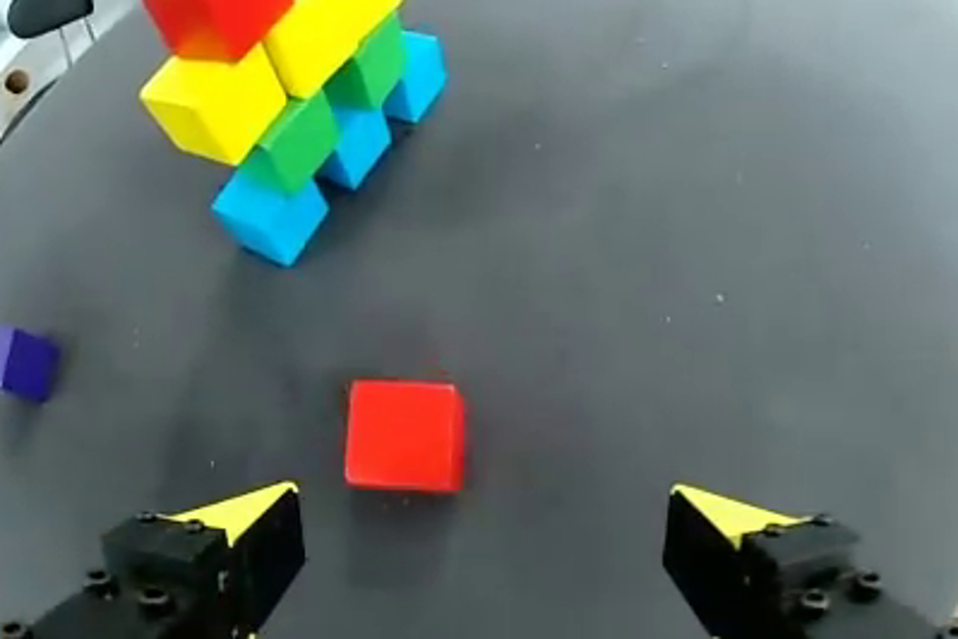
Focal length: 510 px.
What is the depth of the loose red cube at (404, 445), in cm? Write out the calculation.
Actual size ≈ 3.2 cm
Opposite edges: (404, 380), (404, 491)
Size in pixels = 491 - 380 = 111 px
Distance from the camera = focal length × actual size / size in pixels = 510 × 3.2 / 111 = 14.7 cm
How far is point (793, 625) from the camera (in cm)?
5.0
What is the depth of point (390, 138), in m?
0.218
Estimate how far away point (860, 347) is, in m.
0.168
